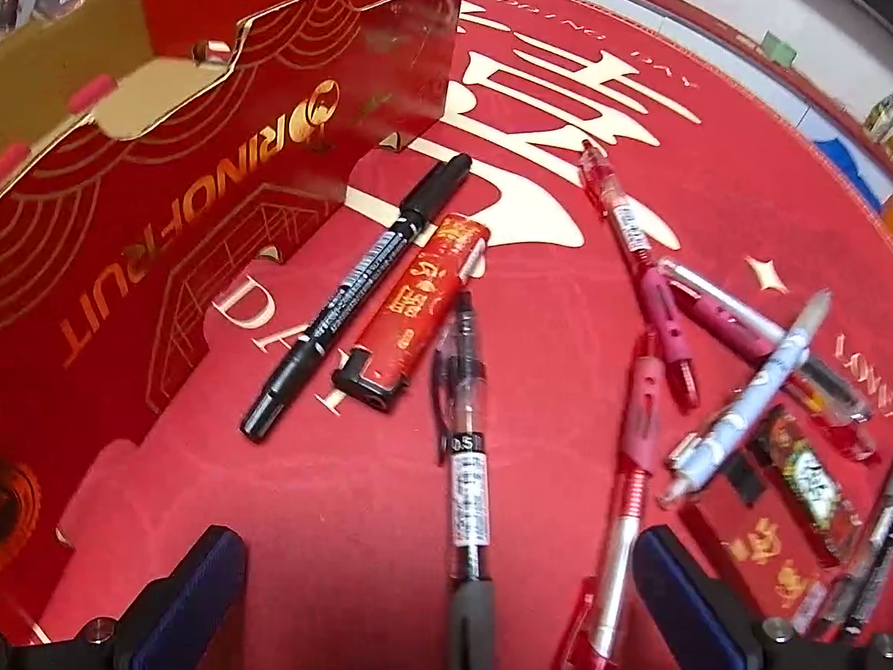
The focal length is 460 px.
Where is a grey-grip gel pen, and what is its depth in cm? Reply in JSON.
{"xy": [470, 488], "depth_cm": 11.5}
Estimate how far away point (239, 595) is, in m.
0.104
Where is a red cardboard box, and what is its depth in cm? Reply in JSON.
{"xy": [147, 247], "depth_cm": 8.7}
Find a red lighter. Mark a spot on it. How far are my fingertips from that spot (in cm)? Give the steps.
Where the fingertips would meet: pixel (436, 519), depth ≈ 13.1 cm
Red lighter: pixel (419, 315), depth ≈ 13.5 cm
Forward = object depth − fingertip depth = 13.5 − 13.1 = 0.4 cm
Right of the fingertips ≈ -0.5 cm
Down from the fingertips ≈ -5.9 cm
Total distance = √(forward² + right² + down²) = √(0.4² + (-0.5)² + (-5.9)²) = 5.9 cm
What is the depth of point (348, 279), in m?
0.138
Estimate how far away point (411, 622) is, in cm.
10.9
